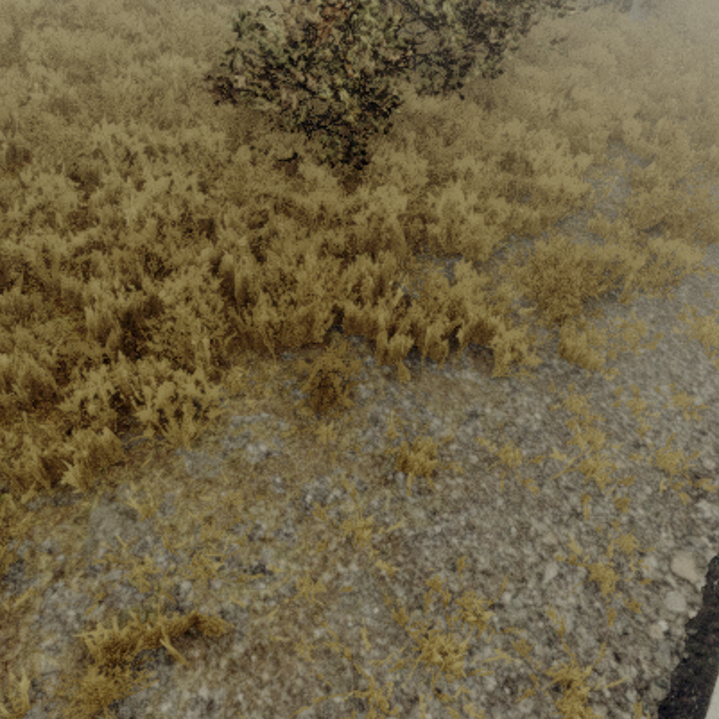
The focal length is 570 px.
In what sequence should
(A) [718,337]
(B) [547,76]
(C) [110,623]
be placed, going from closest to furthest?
1. (C) [110,623]
2. (A) [718,337]
3. (B) [547,76]

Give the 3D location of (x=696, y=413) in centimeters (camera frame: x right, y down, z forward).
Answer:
(298, 44, 503)

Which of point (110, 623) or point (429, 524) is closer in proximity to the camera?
point (110, 623)

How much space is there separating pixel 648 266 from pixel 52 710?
6.65m

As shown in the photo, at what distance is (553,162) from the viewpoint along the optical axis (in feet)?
22.7

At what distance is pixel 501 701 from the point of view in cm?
341

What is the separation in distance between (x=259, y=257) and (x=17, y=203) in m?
2.05

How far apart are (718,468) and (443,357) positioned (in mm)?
2437

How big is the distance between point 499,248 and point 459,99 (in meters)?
2.75

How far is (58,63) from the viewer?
22.0 ft

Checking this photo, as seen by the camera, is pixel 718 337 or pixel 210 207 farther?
pixel 718 337

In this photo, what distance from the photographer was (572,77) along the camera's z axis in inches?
384

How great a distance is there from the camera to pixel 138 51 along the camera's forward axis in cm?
730

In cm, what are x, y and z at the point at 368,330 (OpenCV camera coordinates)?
(9, -28, 493)

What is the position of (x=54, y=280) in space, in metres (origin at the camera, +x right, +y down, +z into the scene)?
(-2.48, -0.68, 4.78)

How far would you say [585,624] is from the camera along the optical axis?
3.77 meters

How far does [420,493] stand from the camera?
412 centimetres

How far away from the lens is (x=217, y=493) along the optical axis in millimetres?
3846

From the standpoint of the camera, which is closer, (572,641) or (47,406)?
(572,641)

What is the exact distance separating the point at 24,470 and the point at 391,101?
483cm

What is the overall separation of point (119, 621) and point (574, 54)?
39.0 feet

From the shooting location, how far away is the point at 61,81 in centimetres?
620

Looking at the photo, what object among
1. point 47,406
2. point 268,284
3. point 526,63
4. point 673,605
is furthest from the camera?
point 526,63
